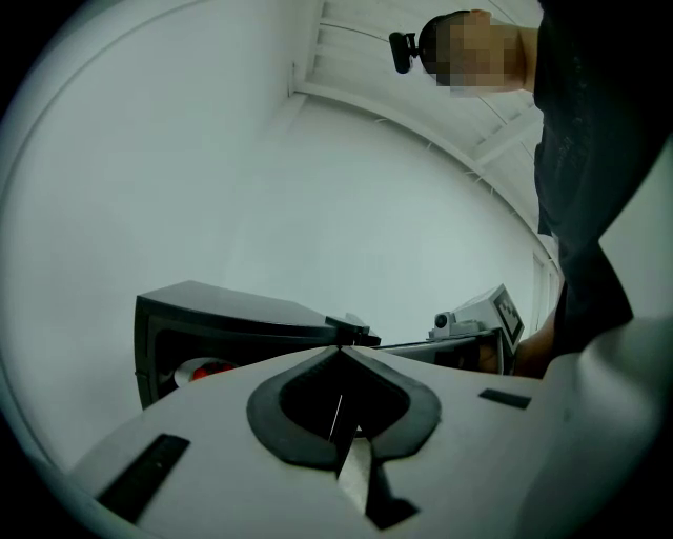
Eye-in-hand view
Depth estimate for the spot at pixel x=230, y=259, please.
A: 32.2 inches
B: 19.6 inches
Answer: A
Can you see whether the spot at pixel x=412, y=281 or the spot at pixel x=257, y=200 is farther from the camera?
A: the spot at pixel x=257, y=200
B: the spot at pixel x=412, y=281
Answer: B
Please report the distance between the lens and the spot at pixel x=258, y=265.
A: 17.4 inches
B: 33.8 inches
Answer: B
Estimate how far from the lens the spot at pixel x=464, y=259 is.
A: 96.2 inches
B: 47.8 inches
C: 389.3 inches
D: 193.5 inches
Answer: B
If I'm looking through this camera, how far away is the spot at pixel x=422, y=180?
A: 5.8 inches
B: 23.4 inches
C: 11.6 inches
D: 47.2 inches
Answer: D
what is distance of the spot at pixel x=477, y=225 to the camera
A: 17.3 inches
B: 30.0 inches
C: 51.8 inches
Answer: C
